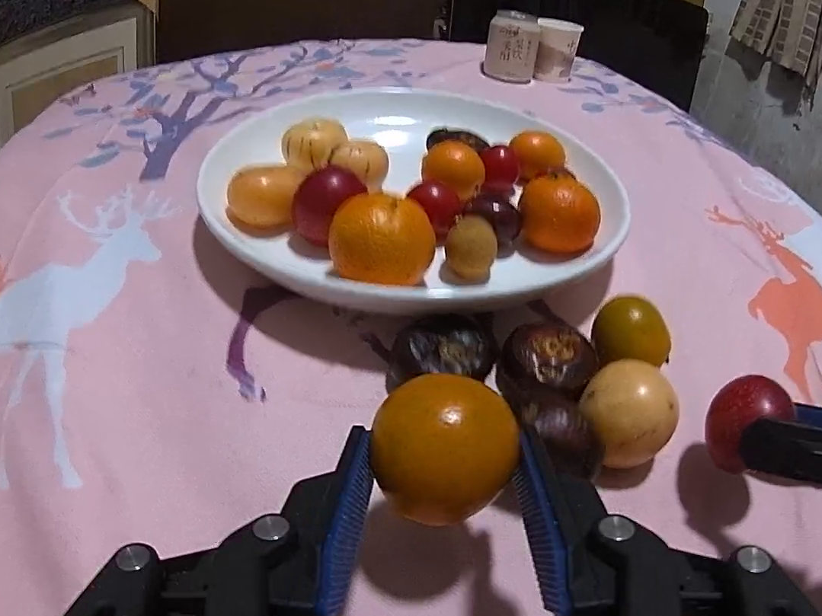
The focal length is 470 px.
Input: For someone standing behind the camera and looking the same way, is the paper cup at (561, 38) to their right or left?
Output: right
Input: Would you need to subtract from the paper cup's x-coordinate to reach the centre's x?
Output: yes
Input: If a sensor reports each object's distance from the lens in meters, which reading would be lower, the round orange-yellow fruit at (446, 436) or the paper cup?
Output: the round orange-yellow fruit
